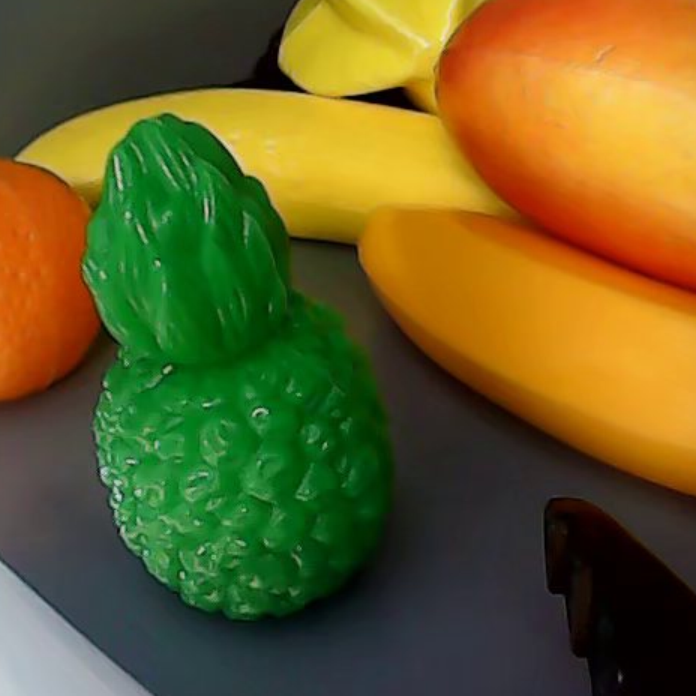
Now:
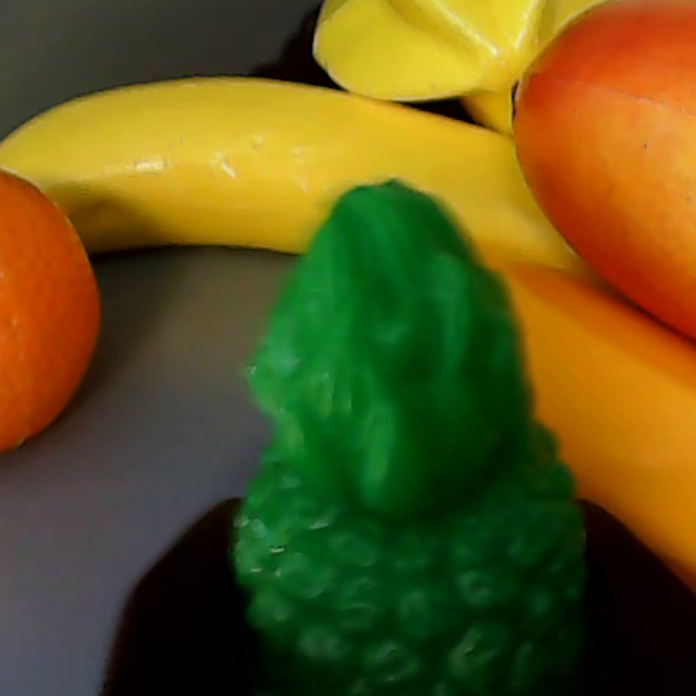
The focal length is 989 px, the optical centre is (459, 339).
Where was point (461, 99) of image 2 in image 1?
[403, 90]
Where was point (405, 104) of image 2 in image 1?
[357, 98]
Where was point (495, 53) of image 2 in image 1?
[425, 45]
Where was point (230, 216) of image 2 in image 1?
hidden
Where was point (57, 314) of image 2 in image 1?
[75, 270]
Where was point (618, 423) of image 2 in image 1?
[523, 308]
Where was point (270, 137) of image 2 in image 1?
[244, 132]
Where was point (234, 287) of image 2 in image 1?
hidden
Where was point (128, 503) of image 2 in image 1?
hidden
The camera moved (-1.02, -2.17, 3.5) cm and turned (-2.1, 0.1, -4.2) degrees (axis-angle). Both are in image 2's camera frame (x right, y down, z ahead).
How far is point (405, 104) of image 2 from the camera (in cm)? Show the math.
Match in image 1: (357, 98)
Lens distortion: small
With the camera's turn undone = (357, 98) rotated by (2.1, -0.1, 4.2) degrees = (374, 52)
Shift in y = 52 − 104 = -52 px
Pixels from centre = 52 − 339 = -287 px
Depth = (focal length × move down − pixels from centre × move ahead) / shift = (989 × (-2.17) − (-287) × 3.5) / (-52) = (-2146.13 − (-1004.5)) / (-52) = -1141.63 / (-52) = 22.0 cm
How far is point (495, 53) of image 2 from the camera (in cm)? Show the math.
Match in image 1: (425, 45)
Lens distortion: small
With the camera's turn undone = (425, 45) rotated by (2.1, -0.1, 4.2) degrees = (446, 3)
Shift in y = 3 − 53 = -50 px
Pixels from centre = 3 − 339 = -336 px
Depth = (focal length × move down − pixels from centre × move ahead) / shift = (989 × (-2.17) − (-336) × 3.5) / (-50) = (-2146.13 − (-1176)) / (-50) = -970.13 / (-50) = 19.4 cm
